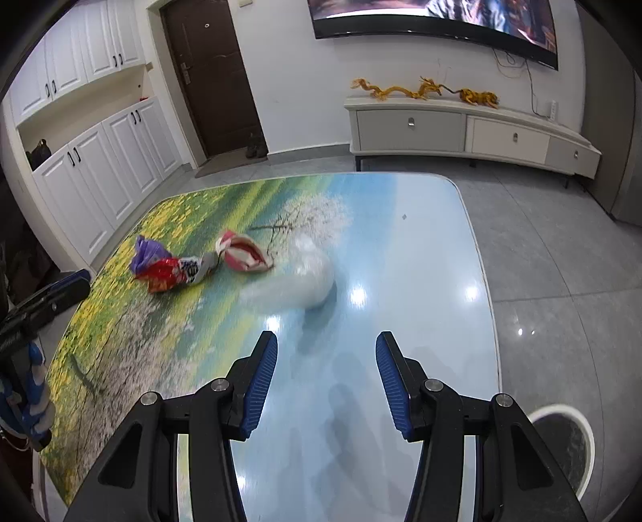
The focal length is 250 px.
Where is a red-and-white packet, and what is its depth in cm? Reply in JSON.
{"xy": [245, 255], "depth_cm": 22.0}
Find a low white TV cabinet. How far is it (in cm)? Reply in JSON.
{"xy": [470, 132], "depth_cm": 99.3}
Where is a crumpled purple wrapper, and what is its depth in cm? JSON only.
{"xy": [147, 251], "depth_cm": 22.7}
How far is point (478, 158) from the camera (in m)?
1.095
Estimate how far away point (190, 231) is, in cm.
32.1
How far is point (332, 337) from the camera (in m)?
0.179
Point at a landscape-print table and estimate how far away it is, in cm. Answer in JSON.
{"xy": [421, 240], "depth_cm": 22.8}
